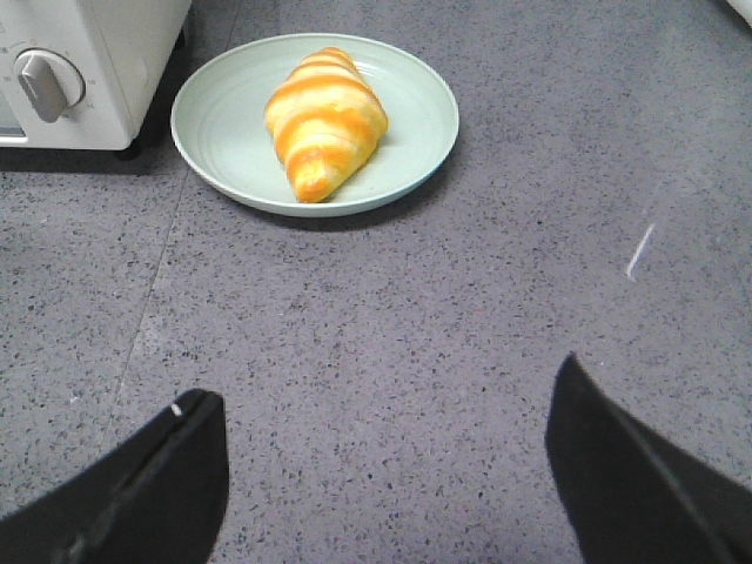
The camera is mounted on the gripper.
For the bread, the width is 7.5 centimeters.
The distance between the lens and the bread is 36.7 centimeters.
